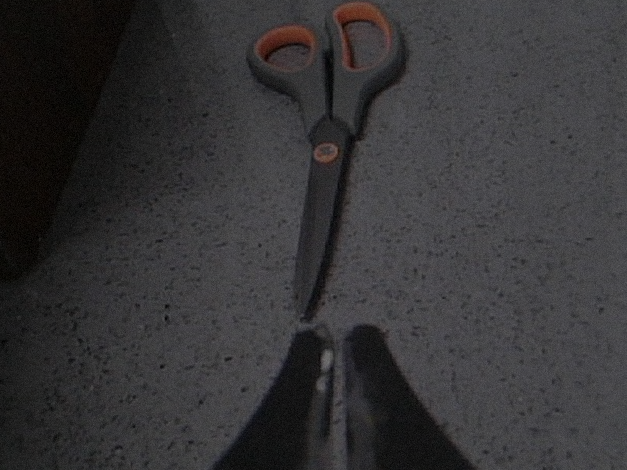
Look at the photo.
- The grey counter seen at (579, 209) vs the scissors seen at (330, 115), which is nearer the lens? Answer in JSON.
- {"result": "grey counter"}
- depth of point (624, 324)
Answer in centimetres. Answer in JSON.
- {"result_cm": 24.7}
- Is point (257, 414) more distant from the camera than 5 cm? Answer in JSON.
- {"result": true}
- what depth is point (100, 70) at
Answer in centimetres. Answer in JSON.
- {"result_cm": 40.3}
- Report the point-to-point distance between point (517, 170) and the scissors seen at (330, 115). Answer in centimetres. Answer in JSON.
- {"result_cm": 8.8}
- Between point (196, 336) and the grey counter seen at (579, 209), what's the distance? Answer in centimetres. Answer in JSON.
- {"result_cm": 14.9}
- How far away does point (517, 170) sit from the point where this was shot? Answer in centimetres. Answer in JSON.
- {"result_cm": 30.4}
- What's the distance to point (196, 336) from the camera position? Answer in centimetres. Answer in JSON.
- {"result_cm": 28.0}
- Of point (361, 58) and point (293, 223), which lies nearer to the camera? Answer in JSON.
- {"result": "point (293, 223)"}
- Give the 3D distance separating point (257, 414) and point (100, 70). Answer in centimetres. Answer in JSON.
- {"result_cm": 34.8}
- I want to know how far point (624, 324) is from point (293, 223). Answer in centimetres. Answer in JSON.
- {"result_cm": 13.0}
